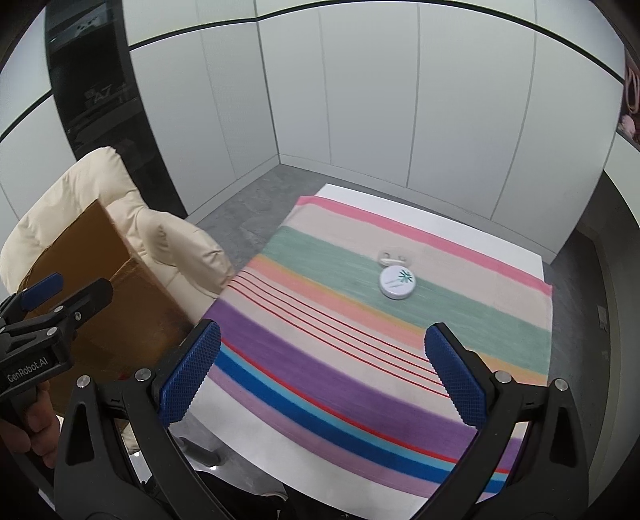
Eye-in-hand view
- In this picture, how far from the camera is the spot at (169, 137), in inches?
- 35.4 inches.
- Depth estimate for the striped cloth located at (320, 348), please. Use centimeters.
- 31.4 centimeters.
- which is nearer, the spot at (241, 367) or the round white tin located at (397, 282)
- The spot at (241, 367).
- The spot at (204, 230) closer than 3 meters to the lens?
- Yes.
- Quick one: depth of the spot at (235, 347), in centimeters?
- 31.9 centimeters.
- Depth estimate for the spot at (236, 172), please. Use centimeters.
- 135.2 centimeters.
